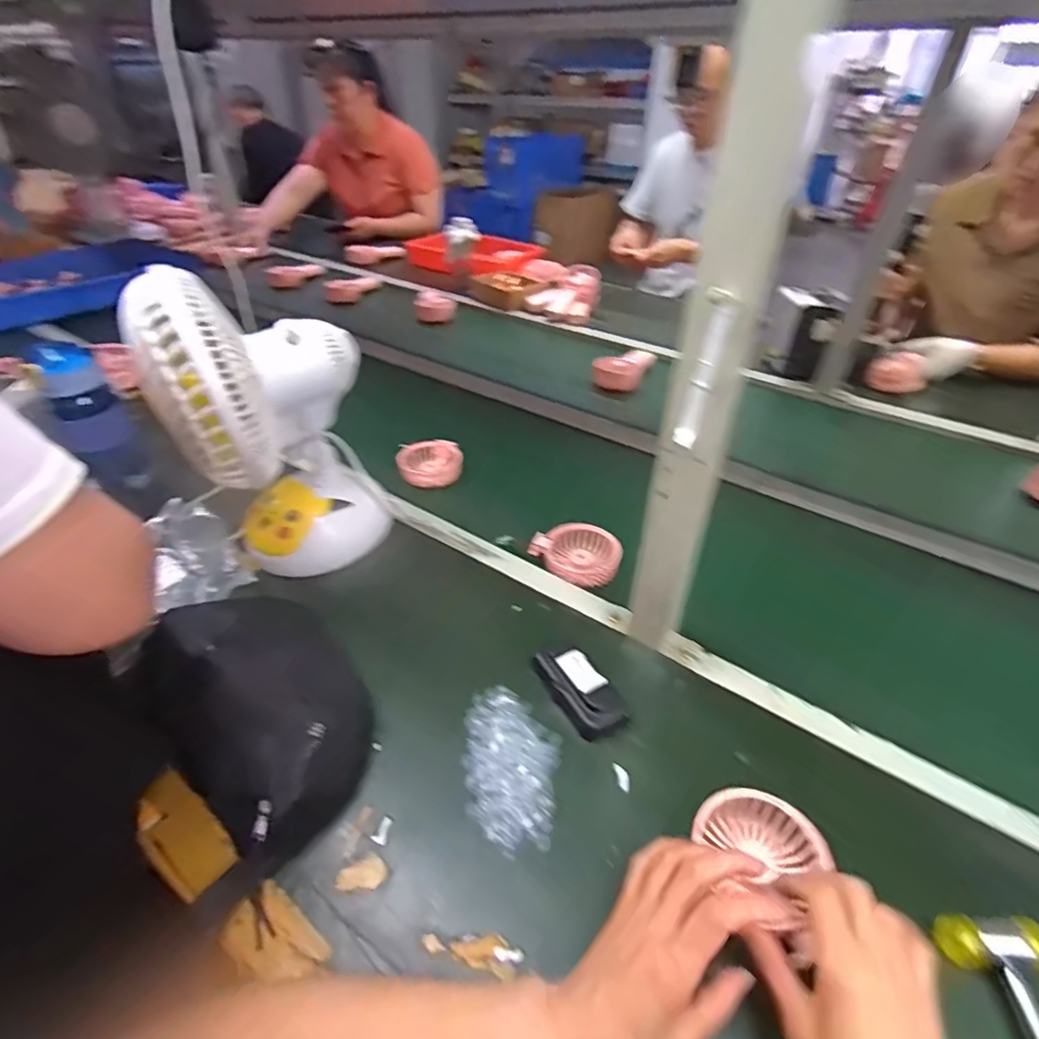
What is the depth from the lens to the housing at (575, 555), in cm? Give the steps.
Edge pixels: (528, 553), (623, 553)
Actual span across the line of sight: about 11.9 cm
Span in pixels = 623 - 528 = 95 px
Focal length: about 570 px
Depth = focal length * actual span / span in pixels = 570 * 11.9 / 95 = 71.4 cm
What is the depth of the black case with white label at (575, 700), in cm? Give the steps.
Edge pixels: (545, 651), (610, 735)
Actual span across the line of sight: about 9.9 cm
Span in pixels = sqrt((610 - 545)^2 + (735 - 651)^2) = 106 px
Depth = focal length * actual span / span in pixels = 570 * 9.9 / 106 = 53.2 cm
